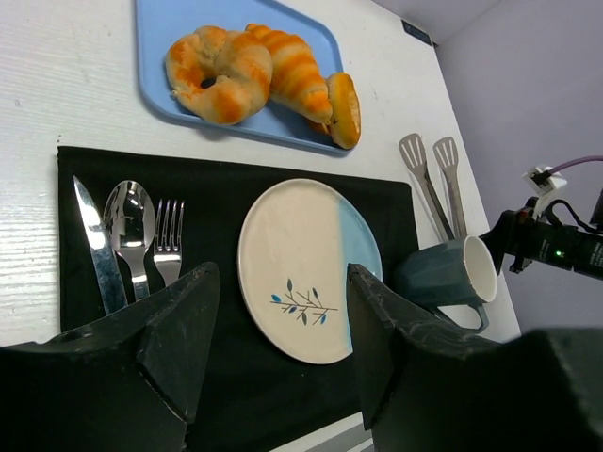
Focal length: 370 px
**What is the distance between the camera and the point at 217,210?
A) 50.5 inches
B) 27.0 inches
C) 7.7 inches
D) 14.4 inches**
D

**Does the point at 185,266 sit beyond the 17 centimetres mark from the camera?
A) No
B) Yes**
B

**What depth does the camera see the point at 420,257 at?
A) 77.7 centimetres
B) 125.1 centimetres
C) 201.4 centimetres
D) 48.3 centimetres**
D

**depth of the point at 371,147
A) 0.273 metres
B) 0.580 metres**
B

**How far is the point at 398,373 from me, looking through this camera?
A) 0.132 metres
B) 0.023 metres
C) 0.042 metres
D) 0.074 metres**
D

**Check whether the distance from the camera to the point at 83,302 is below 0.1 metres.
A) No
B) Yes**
A

